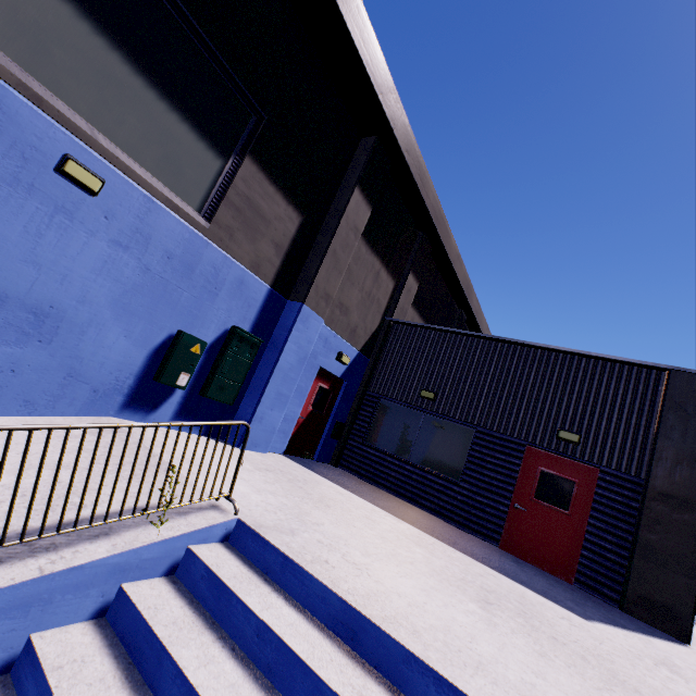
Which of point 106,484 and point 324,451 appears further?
point 324,451

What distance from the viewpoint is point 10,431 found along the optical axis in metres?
2.24

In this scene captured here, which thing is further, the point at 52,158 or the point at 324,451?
the point at 324,451

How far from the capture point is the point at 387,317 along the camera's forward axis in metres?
11.7

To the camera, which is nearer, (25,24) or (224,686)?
(224,686)

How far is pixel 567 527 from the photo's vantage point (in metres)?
7.67

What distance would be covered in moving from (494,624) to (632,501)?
5691mm

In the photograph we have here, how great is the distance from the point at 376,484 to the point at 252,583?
733 centimetres

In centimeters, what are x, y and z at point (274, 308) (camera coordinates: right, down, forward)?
(-172, -93, 815)

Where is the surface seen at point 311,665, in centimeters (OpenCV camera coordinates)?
(-25, 219, 240)

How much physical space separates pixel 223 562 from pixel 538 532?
24.6 feet

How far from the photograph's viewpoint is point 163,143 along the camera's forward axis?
18.8 feet

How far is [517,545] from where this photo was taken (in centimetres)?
798

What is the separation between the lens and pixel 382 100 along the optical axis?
8219mm

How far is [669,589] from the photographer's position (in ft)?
21.0

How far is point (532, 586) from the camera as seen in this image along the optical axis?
585 centimetres

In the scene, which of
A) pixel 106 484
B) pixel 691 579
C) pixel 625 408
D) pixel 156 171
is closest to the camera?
pixel 106 484

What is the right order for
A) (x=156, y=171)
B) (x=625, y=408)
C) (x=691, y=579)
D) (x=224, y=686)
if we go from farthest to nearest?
1. (x=625, y=408)
2. (x=691, y=579)
3. (x=156, y=171)
4. (x=224, y=686)

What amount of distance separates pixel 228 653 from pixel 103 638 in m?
0.94

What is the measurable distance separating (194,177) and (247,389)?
4391mm

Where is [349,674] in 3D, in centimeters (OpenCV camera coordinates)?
(1, 231, 246)

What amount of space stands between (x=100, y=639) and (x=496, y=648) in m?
3.25

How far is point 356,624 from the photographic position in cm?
280
